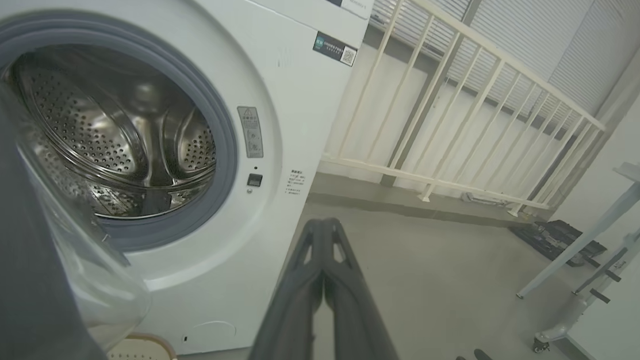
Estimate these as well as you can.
(1) Can you tell me whether the point at (532, 203) or the point at (39, 13) is closer to the camera?
Solution: the point at (39, 13)
(2) How far away from the viewer does the point at (472, 171) sit?
Solution: 1.89 meters
(3) Quick one: the point at (510, 206) nearer the lens than the point at (612, 330)? Write 1 for yes and 0 for no.
Solution: 0
(4) Determine whether the point at (54, 73) or the point at (467, 116) is closer to the camera.
Solution: the point at (54, 73)
(5) Please determine how far apart the point at (467, 116) and the point at (532, 203) are.
Solution: 1.23 meters
(6) If I drew a straight line from the point at (39, 13) to the point at (612, 330), how long would it be?
Solution: 1.66 meters
